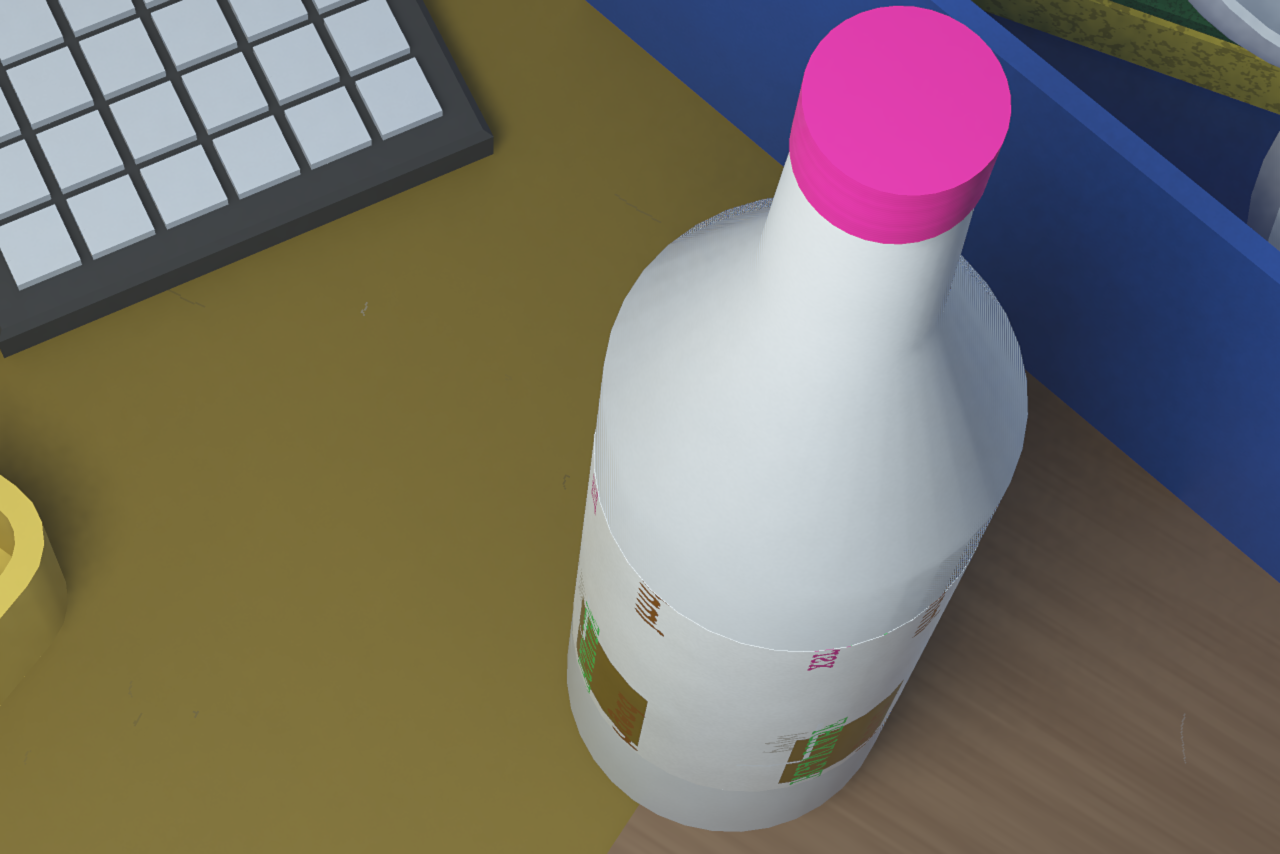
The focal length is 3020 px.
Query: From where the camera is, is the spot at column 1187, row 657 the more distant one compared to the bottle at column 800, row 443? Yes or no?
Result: yes
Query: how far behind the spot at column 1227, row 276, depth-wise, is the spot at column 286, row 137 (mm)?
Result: ~103 mm
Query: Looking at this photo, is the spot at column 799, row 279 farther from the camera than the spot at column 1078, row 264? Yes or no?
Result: no
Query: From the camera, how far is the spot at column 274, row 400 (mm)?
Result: ~729 mm
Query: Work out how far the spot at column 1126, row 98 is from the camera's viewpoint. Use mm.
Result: ~767 mm
